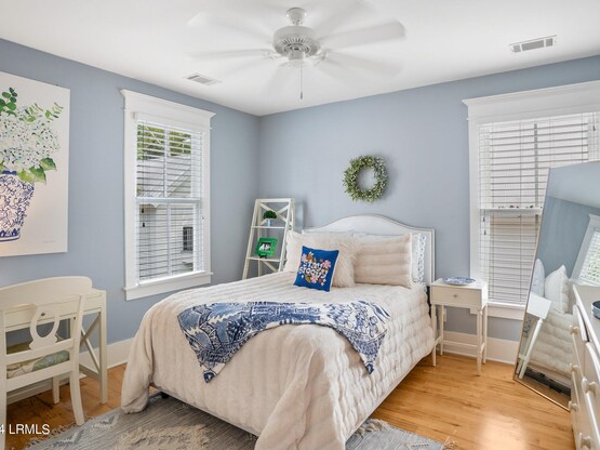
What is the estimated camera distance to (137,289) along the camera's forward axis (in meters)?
3.66

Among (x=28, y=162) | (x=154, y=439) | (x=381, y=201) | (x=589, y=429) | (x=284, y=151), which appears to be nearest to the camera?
(x=589, y=429)

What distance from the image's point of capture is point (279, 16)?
8.05 ft

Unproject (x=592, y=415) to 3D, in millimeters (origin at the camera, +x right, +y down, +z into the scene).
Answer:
(1112, 724, 1411)

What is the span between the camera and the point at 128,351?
3.59 m

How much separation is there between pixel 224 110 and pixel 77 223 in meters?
2.11

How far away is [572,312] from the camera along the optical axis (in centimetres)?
226

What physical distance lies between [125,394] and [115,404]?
309 millimetres

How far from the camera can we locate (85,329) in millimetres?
3277

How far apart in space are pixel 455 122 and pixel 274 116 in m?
2.30

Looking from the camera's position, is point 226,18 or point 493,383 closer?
point 226,18

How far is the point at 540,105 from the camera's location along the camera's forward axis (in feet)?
10.5

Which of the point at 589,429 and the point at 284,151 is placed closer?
the point at 589,429

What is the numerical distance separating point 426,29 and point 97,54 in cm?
252

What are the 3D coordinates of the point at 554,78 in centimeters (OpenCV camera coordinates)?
(214, -123, 314)

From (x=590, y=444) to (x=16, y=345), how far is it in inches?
128

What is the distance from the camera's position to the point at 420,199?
381 centimetres

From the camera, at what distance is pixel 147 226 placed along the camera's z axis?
12.4ft

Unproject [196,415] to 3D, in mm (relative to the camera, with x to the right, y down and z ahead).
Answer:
(-682, 1258, 2540)

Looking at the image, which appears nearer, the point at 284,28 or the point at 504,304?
the point at 284,28

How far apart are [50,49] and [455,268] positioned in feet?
12.7

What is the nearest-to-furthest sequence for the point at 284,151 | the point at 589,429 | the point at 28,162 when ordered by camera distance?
the point at 589,429
the point at 28,162
the point at 284,151

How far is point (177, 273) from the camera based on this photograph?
160 inches
